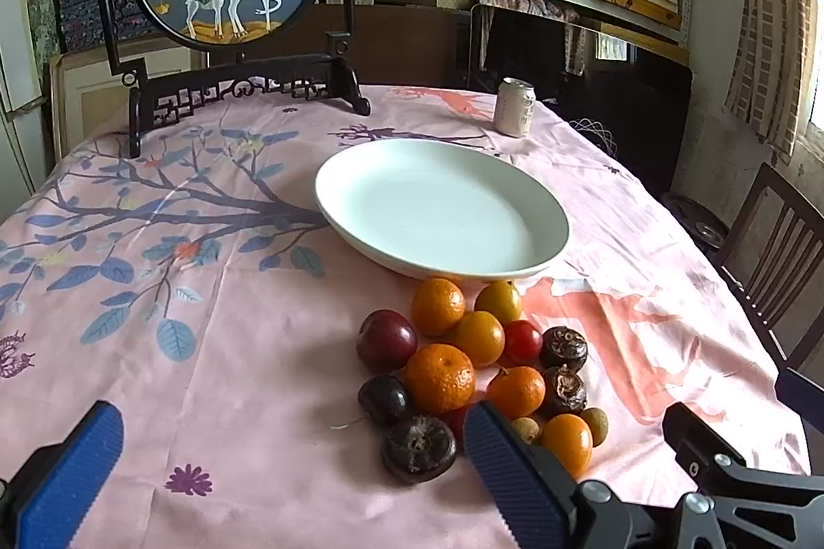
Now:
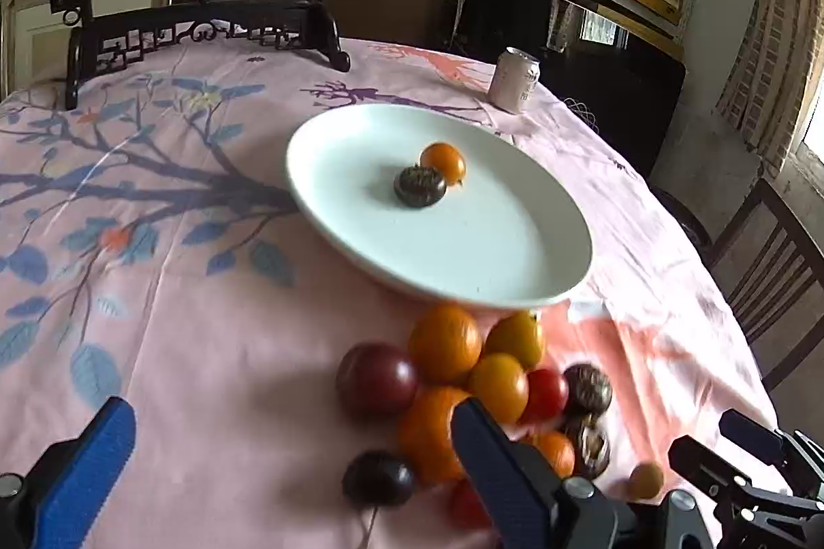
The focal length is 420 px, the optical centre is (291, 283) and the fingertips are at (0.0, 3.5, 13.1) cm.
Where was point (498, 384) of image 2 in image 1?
[478, 332]
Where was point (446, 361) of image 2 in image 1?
[437, 318]
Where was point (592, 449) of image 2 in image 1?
[566, 388]
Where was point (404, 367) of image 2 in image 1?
[406, 329]
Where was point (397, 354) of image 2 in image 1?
[401, 318]
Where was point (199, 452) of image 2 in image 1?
[254, 384]
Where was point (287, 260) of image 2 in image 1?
[319, 259]
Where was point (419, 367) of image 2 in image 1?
[418, 325]
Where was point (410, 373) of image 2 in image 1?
[411, 334]
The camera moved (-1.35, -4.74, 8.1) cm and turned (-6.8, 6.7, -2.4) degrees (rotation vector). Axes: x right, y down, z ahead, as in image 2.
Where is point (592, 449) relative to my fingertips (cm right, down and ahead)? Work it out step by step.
Match in image 1: (566, 388)
Lens distortion: too large to triangulate
Depth: about 17.1 cm
Right of the camera: about 16.4 cm
Down from the camera: about 9.0 cm
Offset = (right, down, depth) - fingertips = (16.4, 9.0, 17.1) - (0.0, 3.5, 13.1) = (16.4, 5.5, 4.0) cm
Between the fingers? no
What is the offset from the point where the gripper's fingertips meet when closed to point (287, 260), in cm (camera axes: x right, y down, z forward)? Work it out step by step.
Match in image 1: (319, 259)
Lens distortion: small
Without the rotation = (319, 259) rotated by (6.8, -6.7, 2.4) degrees = (272, 209)
Shift in y = 209 - 260 = -51 px
Pixels from centre = 209 - 283 = -74 px
Depth = (focal length * move down - pixels from centre * move ahead) / shift = (420 * (-4.74) - (-74) * 8.1) / (-51) = (-1990.8 - (-599.4)) / (-51) = -1391.4 / (-51) = 27.3 cm
Right of the camera = (x - centre x) * depth / focal length = (287 - 291) * 27.3 / 420 = -0.3 cm
Down from the camera = (y - centre y) * depth / focal length = (260 - 283) * 27.3 / 420 = -1.5 cm
Offset = (right, down, depth) - fingertips = (-0.3, -1.5, 27.3) - (0.0, 3.5, 13.1) = (-0.3, -5.0, 14.2) cm
Between the fingers? no
